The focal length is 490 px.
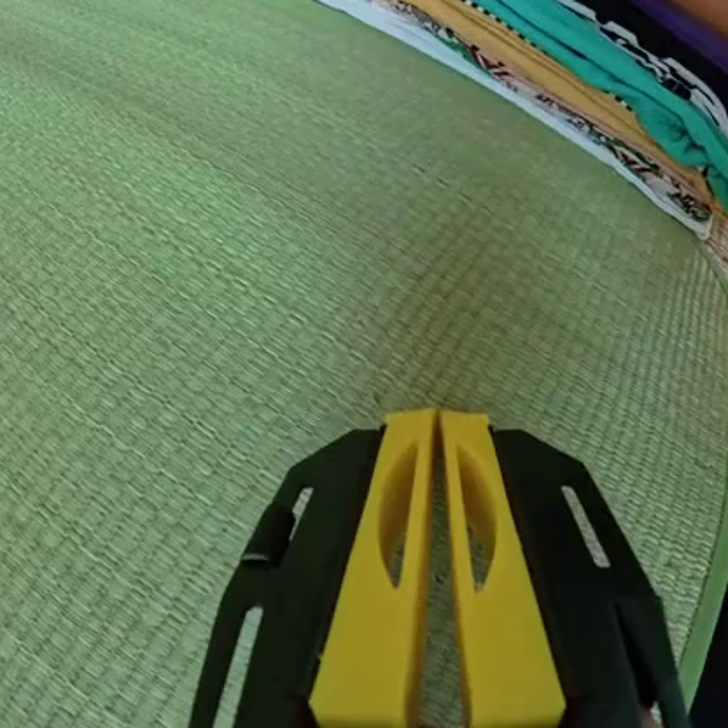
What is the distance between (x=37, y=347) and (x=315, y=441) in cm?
8.8

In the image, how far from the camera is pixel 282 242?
168mm

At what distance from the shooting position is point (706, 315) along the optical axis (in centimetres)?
21.2

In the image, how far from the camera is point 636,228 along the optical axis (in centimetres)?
23.4

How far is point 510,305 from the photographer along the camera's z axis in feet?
0.586

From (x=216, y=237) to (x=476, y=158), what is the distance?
129 mm

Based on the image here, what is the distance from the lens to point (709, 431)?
0.572 ft

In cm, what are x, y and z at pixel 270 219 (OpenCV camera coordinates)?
(-3.3, -5.1, 17.2)

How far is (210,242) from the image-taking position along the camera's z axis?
0.531ft

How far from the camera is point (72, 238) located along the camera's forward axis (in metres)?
0.152

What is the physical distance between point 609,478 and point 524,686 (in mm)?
116

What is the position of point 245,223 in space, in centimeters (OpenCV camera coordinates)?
(-4.2, -4.9, 16.9)

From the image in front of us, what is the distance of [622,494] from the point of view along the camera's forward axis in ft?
0.496

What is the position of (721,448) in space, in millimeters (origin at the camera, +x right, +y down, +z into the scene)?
(150, 32, 170)

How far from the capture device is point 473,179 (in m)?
0.213
